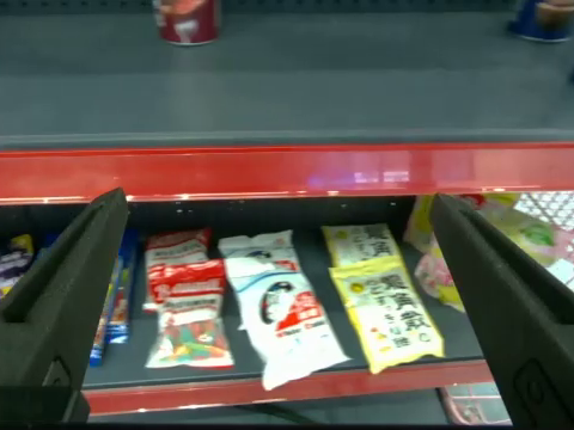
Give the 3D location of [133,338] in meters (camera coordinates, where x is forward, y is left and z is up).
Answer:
(0.576, 0.232, -0.187)

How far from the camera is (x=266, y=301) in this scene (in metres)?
0.58

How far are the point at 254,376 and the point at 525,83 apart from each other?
470mm

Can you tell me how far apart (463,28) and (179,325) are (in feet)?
1.76

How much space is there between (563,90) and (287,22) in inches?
11.39

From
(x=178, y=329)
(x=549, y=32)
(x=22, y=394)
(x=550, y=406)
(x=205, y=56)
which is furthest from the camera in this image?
(x=178, y=329)

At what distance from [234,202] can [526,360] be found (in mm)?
621

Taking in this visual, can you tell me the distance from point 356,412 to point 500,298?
2.904 feet

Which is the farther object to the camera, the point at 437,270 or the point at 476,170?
the point at 437,270

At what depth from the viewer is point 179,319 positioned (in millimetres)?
577

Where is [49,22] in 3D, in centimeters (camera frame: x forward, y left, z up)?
(44.9, 28.2, 22.9)

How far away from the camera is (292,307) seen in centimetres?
58.5

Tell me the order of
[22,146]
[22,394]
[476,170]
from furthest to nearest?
1. [476,170]
2. [22,146]
3. [22,394]

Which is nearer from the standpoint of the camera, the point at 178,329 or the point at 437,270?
the point at 178,329

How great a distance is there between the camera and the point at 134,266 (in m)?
0.66

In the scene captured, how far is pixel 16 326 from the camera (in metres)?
0.07

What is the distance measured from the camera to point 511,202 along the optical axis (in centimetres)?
61.2

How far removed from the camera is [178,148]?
0.28m

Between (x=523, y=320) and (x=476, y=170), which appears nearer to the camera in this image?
(x=523, y=320)

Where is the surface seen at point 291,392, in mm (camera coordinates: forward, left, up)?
(570, -5, -256)

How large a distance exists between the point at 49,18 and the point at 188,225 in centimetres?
37.5

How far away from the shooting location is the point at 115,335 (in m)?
0.57

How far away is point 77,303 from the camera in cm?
8.5
